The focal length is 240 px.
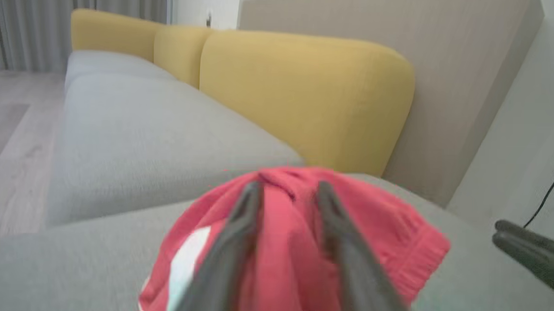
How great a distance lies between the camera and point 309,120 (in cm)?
72.5

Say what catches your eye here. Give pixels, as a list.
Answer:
- garment (393, 236)

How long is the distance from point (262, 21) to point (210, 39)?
0.33 m

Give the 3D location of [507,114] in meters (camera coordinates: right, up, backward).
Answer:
(0.764, 0.139, -0.732)

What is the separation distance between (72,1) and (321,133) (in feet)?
10.76

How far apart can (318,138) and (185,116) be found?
0.41m

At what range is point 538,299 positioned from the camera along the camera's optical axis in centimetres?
27.7

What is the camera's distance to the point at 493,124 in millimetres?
765

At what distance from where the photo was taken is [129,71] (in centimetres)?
132.1

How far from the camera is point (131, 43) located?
2.21 metres

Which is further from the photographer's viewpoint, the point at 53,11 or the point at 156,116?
the point at 53,11

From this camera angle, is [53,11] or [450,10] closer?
[450,10]

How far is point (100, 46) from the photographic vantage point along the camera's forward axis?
2.12 m

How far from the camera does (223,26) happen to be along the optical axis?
185.0 centimetres

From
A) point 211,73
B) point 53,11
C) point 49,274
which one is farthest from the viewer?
point 53,11

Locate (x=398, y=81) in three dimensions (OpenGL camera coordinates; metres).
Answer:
(0.344, 0.208, -0.662)

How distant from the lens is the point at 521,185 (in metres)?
0.71

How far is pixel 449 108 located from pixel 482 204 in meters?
0.40
